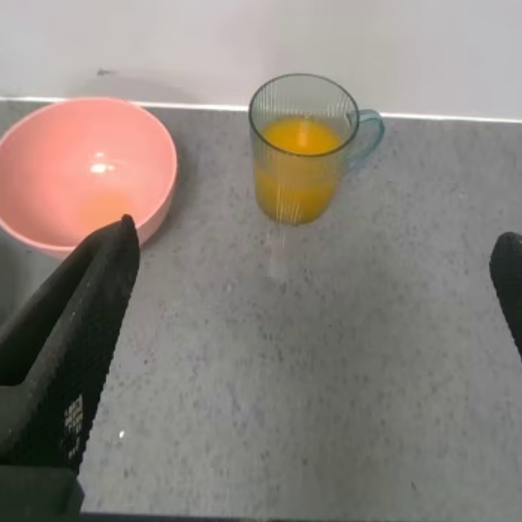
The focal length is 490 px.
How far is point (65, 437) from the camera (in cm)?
8.1
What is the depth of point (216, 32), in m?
0.435
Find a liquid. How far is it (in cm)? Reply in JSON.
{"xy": [298, 178], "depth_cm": 37.8}
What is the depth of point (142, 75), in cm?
47.9
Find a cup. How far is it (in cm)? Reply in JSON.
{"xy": [314, 133], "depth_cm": 40.4}
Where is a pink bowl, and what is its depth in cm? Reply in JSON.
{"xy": [83, 162], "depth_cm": 43.1}
